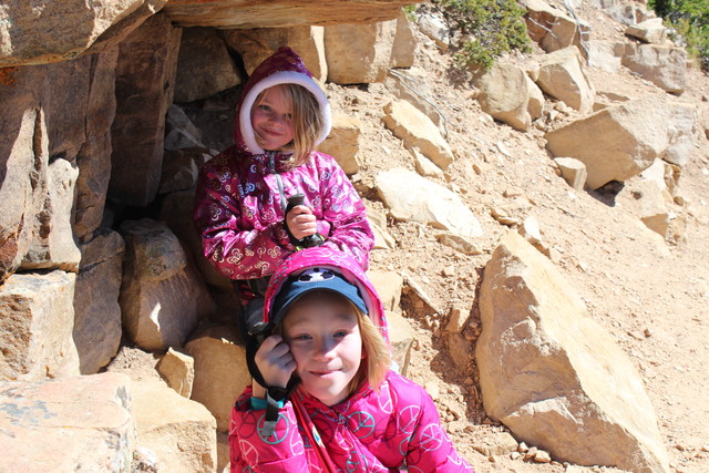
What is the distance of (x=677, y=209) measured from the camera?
7.83 meters

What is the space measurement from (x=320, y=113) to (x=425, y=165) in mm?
1864

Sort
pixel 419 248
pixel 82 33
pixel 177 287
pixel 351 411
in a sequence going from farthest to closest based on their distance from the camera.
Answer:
pixel 419 248
pixel 177 287
pixel 351 411
pixel 82 33

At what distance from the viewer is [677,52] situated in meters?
9.35

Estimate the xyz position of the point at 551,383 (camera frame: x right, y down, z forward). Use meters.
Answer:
(1.03, 0.77, 3.76)

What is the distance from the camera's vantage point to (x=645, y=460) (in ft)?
11.7

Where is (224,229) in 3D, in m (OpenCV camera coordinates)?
(-0.59, -0.03, 3.28)

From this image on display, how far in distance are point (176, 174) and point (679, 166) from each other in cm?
654

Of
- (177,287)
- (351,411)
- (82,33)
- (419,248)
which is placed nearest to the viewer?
(82,33)

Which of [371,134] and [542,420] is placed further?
[371,134]

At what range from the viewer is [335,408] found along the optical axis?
2428 mm

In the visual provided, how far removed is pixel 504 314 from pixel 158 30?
2.34 m

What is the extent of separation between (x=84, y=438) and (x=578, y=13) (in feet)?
30.3

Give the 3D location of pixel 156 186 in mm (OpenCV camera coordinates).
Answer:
(-1043, -263, 3797)

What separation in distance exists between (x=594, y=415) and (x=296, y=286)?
6.72 feet

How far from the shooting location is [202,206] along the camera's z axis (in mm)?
3359

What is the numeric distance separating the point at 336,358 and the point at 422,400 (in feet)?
1.44

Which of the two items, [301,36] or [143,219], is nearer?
[143,219]

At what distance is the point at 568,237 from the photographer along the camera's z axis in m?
5.54

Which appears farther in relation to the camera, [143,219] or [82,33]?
[143,219]

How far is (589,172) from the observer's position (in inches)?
271

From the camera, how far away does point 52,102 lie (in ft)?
8.35

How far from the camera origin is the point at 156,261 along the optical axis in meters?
3.28
